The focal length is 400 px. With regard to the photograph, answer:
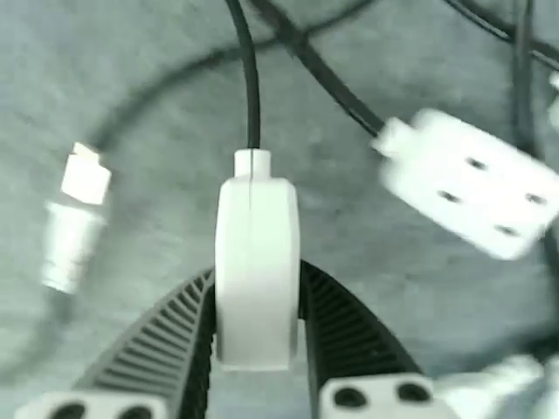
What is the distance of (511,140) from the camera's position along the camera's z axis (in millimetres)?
114

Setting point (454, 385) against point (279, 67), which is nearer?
point (279, 67)

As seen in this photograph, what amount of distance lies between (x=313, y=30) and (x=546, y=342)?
0.135 metres

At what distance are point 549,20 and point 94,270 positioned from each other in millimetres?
151

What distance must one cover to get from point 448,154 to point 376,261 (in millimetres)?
40

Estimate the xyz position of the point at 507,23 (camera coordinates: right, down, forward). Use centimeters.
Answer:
(6.0, -4.7, 10.1)

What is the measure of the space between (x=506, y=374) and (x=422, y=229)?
7.2 centimetres

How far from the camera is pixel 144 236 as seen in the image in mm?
127

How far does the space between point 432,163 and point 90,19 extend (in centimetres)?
10.0

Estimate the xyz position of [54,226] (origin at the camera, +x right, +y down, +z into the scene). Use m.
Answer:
(-0.069, 0.006, 0.127)

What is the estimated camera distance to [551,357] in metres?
0.146

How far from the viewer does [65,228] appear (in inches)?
5.01

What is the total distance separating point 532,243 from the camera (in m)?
0.128

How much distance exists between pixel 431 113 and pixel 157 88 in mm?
75

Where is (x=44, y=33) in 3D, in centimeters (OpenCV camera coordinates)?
(-5.9, -4.5, 10.3)

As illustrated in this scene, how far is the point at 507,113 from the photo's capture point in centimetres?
11.0

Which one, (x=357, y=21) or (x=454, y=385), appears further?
(x=454, y=385)

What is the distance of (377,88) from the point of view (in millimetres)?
107

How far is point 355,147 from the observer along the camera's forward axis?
11.4 centimetres

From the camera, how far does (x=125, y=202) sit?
12.2cm
